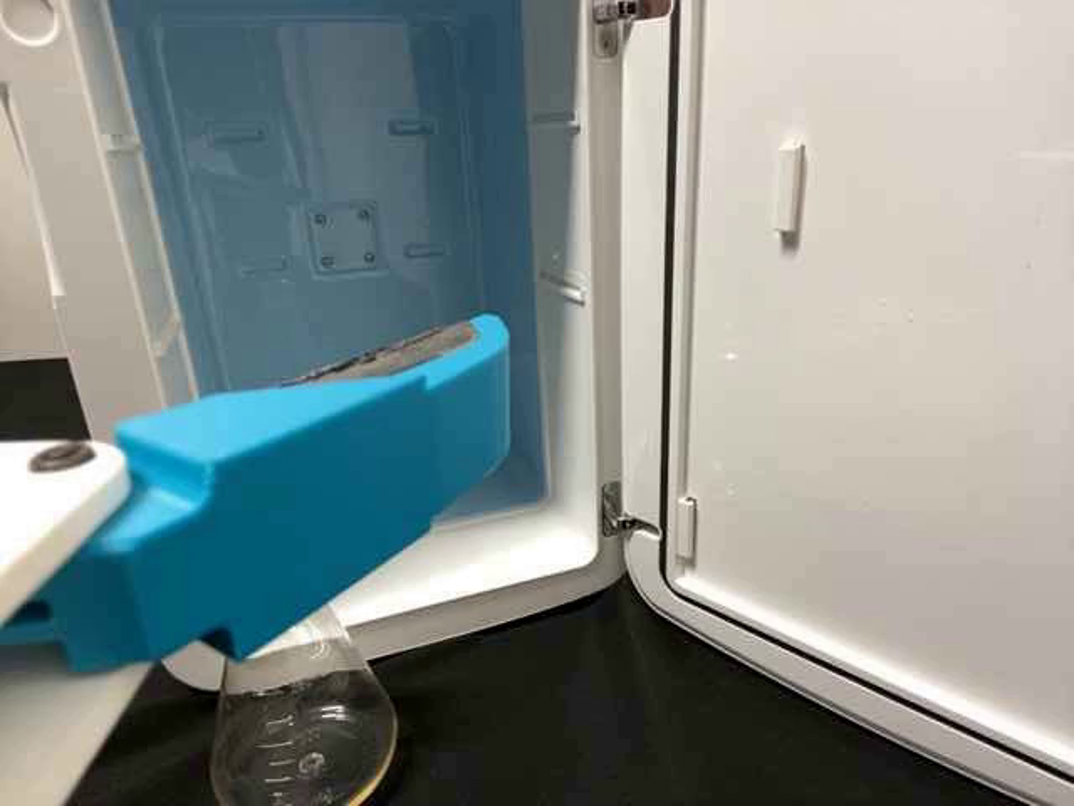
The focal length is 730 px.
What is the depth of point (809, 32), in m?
0.288
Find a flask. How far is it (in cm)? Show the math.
Pixel: (304, 731)
Opposite edges: (217, 706), (393, 706)
Apparent size = 393 - 217 = 176 px
True size: about 8.5 cm
Distance = focal length * true size / apparent size = 730 * 8.5 / 176 = 35.3 cm
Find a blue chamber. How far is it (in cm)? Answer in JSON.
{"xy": [334, 220], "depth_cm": 53.4}
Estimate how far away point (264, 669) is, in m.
0.354
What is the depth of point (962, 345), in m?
0.280
